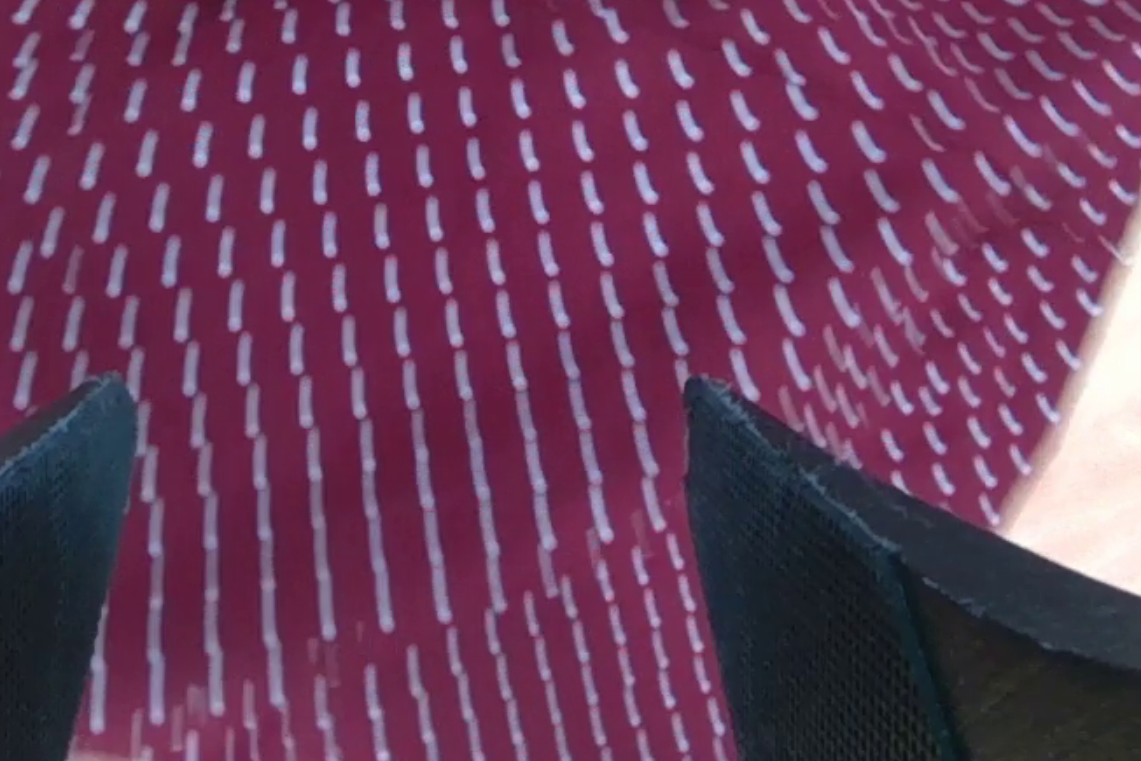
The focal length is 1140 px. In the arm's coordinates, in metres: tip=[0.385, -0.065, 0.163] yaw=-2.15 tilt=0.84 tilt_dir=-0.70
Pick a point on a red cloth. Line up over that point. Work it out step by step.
Red cloth: pixel (461, 142)
Where the gripper would land: (331, 302)
Gap right in the image: about 0.034 m
Gap up in the image: about 0.043 m
Image right, in the arm's axes = (cos(yaw), sin(yaw)) = (cos(-2.15), sin(-2.15)) = (-0.547, -0.837)
Image up, in the arm's axes = (-sin(yaw), cos(yaw)) = (0.837, -0.547)
Move = gap right * image right + gap up * image up = 0.034 * (-0.547, -0.837) + 0.043 * (0.837, -0.547) = (0.017, -0.052) m
New position = tip + move = (0.385, -0.065) + (0.017, -0.052) = (0.402, -0.117) m
Distance to move = sqrt(0.017^2 + (-0.052)^2) = 0.055 m
Lined up already (within 0.02 m)? 0.055 >= 0.02, so no
